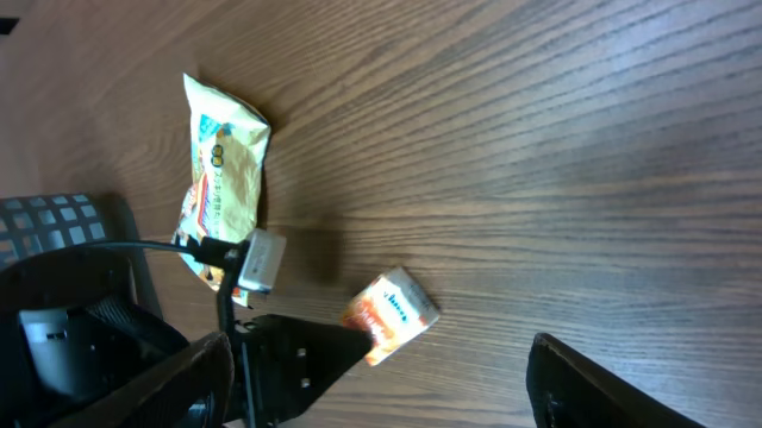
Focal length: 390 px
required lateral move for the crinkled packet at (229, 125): left
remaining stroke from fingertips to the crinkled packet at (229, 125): 0.26m
